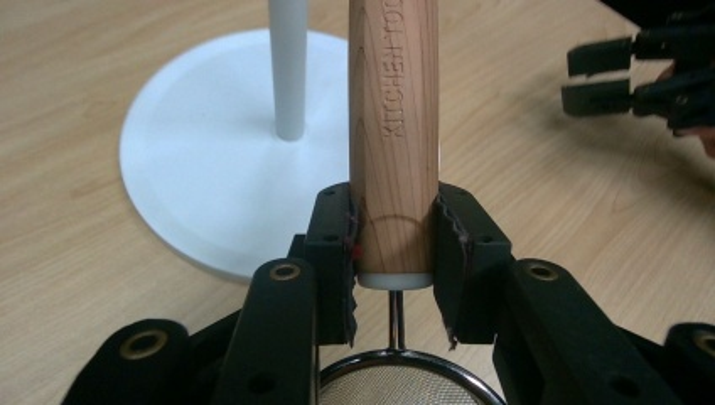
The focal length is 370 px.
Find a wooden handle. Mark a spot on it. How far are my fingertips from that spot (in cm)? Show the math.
Where the fingertips would meet: at (390, 209), depth ≈ 11.2 cm
Wooden handle: at (393, 24), depth ≈ 9.1 cm
Forward = object depth - fingertip depth = 9.1 - 11.2 = -2.1 cm
Right of the fingertips ≈ -0.1 cm
Down from the fingertips ≈ -4.6 cm
Total distance = √(forward² + right² + down²) = √((-2.1)² + (-0.1)² + (-4.6)²) = 5.1 cm
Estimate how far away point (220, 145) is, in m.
0.238
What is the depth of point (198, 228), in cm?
20.9
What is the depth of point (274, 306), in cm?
6.3
